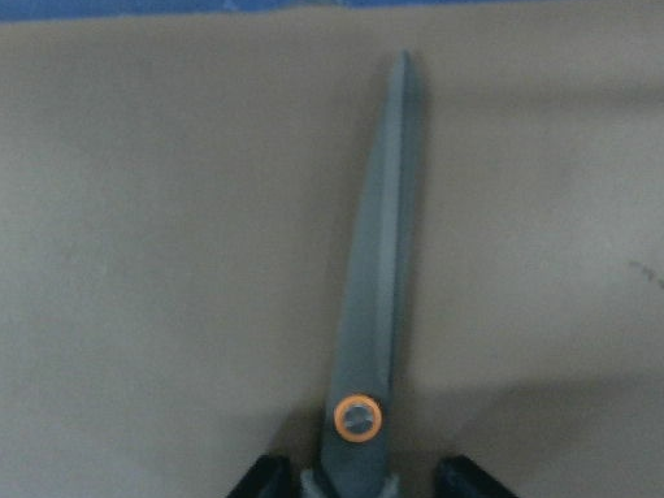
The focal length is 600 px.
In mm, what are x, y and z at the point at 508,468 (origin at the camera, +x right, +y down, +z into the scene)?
(43, 53, 145)

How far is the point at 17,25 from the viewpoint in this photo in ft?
0.448

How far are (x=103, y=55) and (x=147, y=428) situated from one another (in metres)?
0.089

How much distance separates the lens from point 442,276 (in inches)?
5.56

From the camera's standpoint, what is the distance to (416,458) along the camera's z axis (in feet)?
0.475

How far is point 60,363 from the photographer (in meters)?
0.143

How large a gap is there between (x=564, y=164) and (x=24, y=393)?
0.139 meters

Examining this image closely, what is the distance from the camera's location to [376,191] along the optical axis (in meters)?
0.138

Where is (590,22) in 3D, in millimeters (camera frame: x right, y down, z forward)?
(58, -51, 137)

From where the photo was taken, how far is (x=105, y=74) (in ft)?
0.451

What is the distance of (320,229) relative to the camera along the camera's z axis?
14.0 centimetres

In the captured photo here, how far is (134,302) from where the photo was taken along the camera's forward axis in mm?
142

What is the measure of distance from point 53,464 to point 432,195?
113 millimetres

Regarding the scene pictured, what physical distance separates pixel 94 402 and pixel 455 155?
0.342ft

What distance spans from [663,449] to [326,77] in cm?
11.9

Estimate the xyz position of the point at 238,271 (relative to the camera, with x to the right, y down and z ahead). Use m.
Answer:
(-0.022, 0.005, 0.141)

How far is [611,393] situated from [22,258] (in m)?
0.144

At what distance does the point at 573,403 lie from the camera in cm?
14.4
